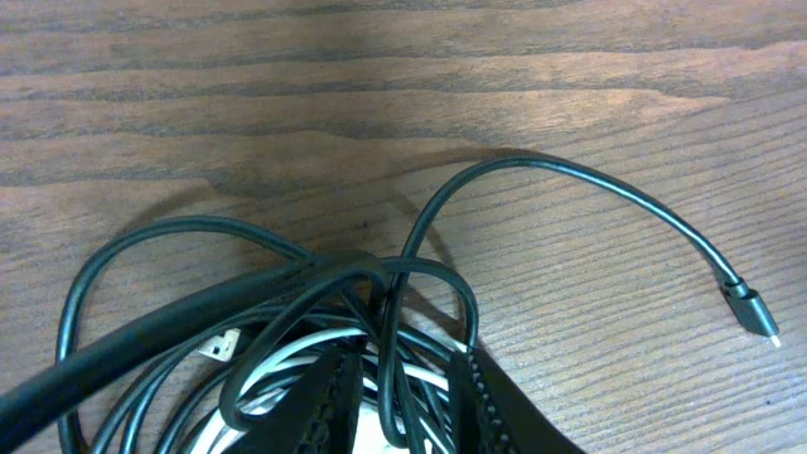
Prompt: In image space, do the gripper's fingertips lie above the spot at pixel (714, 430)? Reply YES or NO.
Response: YES

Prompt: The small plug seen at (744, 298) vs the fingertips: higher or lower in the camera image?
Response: higher

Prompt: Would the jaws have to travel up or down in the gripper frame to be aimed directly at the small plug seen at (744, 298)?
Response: down

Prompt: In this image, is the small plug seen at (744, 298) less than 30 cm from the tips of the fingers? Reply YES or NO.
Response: YES

